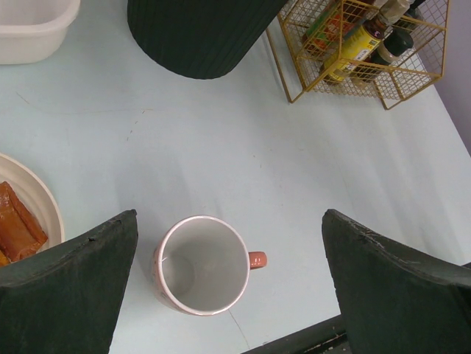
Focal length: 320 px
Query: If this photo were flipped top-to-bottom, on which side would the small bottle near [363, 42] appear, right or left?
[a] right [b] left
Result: [a]
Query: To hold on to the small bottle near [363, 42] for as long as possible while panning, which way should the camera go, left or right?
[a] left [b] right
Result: [b]
